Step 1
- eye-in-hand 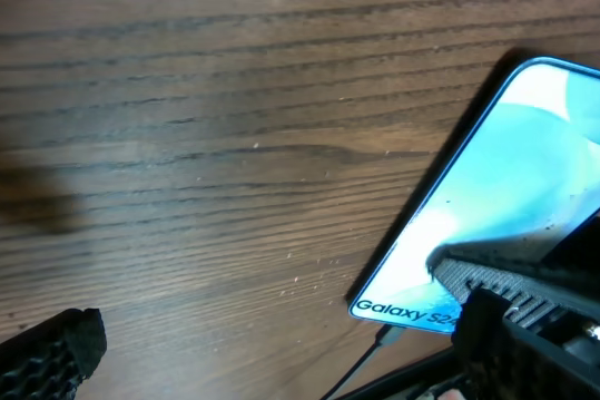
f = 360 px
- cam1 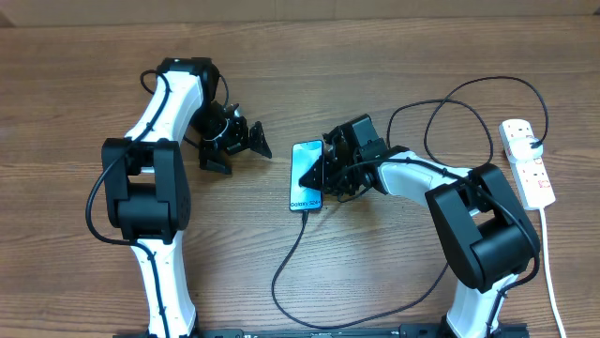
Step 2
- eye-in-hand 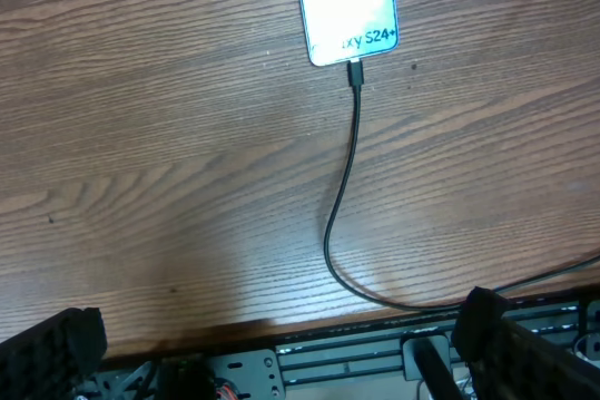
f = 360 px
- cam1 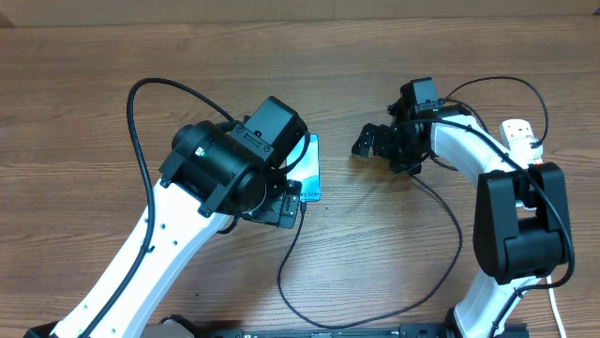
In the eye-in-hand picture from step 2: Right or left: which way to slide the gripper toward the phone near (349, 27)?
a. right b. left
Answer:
a. right
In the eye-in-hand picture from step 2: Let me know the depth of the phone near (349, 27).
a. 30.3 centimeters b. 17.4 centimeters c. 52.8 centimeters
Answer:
a. 30.3 centimeters
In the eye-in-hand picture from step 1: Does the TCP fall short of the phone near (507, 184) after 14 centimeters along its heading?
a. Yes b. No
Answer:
b. No
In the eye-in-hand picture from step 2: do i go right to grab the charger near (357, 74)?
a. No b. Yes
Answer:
b. Yes
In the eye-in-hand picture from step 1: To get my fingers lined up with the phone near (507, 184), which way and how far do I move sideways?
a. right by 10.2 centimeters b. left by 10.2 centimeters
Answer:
a. right by 10.2 centimeters
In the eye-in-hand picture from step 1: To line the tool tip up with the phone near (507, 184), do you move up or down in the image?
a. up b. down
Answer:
a. up
